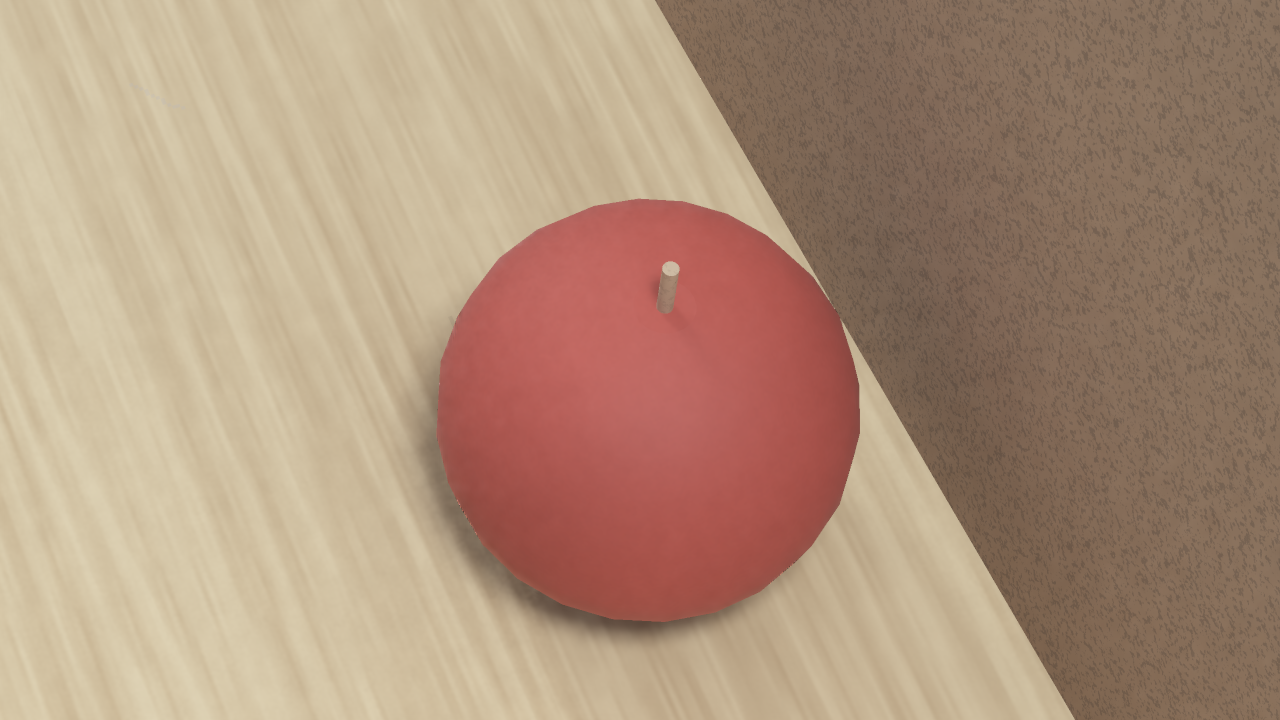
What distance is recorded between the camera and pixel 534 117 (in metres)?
0.631

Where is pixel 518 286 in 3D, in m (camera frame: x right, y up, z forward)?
(-0.018, 0.011, 0.551)

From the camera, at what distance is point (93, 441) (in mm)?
591

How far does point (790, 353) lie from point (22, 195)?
144 mm

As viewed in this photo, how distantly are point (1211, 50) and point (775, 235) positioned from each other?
0.169 metres

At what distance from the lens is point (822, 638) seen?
1.914 feet

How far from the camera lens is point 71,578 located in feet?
1.897

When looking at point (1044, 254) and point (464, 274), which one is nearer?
point (1044, 254)

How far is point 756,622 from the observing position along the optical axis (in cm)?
58.4

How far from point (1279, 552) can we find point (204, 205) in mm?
206

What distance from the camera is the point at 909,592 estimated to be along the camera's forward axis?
0.589 metres

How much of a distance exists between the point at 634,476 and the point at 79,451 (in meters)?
0.103

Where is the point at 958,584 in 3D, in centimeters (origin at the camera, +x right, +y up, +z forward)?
(5.0, -3.6, 59.0)

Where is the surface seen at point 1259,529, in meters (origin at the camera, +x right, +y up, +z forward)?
(0.082, -0.023, 0.495)

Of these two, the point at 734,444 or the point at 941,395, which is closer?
the point at 734,444

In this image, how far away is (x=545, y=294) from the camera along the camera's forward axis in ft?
1.794

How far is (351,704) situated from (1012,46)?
0.482 ft

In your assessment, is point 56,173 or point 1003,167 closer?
point 1003,167

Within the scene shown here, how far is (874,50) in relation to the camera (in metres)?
0.561

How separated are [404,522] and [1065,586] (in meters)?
0.105

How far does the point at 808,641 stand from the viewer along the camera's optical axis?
583 mm
